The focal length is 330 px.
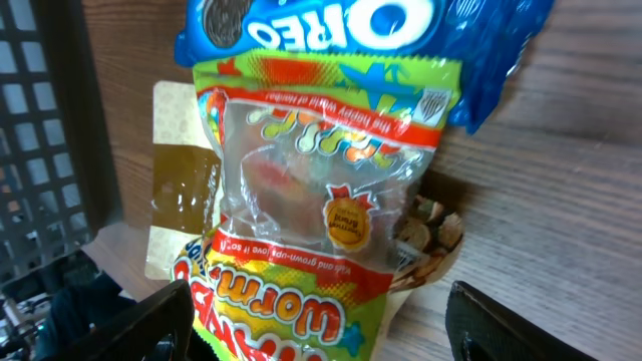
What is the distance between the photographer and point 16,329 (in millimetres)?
1855

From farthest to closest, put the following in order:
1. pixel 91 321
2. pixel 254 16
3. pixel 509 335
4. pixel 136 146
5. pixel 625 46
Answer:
pixel 91 321, pixel 136 146, pixel 254 16, pixel 625 46, pixel 509 335

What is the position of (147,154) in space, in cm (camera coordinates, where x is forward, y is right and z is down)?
(33.3, -17.5, -2.5)

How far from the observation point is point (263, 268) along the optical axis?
13.9cm

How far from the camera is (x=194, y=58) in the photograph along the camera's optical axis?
190 mm

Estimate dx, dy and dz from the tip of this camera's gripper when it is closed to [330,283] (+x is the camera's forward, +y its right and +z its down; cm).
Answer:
(3.7, 0.5, 0.8)

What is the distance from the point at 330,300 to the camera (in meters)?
0.129

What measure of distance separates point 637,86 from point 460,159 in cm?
6.2

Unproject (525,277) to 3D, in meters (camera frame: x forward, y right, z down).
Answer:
(0.147, 0.094, 0.045)

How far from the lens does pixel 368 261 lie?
139 millimetres

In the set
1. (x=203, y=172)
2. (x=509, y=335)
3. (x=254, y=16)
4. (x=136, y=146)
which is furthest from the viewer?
(x=136, y=146)

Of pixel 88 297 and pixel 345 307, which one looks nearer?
pixel 345 307

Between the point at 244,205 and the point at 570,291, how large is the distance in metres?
0.145

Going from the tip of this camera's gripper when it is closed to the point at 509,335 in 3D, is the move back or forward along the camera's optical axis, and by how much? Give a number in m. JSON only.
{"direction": "back", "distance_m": 0.030}

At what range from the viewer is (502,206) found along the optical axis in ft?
0.472

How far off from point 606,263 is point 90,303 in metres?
1.871

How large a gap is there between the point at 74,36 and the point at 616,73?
0.425m

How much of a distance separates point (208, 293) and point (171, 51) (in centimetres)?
20.3

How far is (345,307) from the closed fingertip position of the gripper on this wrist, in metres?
0.038

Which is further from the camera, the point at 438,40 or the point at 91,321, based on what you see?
the point at 91,321

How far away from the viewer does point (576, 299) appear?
0.137 m

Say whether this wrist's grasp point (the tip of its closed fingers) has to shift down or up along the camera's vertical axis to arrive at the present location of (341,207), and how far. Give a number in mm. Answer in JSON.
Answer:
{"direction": "up", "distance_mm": 23}

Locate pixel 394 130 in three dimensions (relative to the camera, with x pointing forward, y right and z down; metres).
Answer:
(0.118, 0.028, -0.017)

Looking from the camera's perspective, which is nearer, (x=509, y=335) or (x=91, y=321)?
(x=509, y=335)

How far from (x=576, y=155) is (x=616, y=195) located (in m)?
0.019

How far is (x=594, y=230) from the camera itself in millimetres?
126

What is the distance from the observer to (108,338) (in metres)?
0.061
